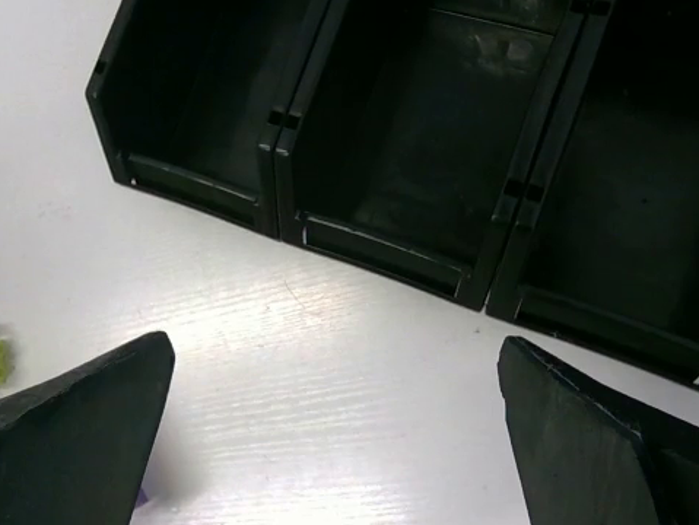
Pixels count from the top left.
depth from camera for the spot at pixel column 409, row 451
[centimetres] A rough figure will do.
32 cm.
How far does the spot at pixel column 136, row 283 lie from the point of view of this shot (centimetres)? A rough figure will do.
38 cm.
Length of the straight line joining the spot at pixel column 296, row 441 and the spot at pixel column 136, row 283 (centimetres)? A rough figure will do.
15 cm.
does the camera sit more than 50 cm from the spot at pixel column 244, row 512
No.
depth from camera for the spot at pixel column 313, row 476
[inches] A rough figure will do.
13 in.
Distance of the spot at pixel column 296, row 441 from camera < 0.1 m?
No.
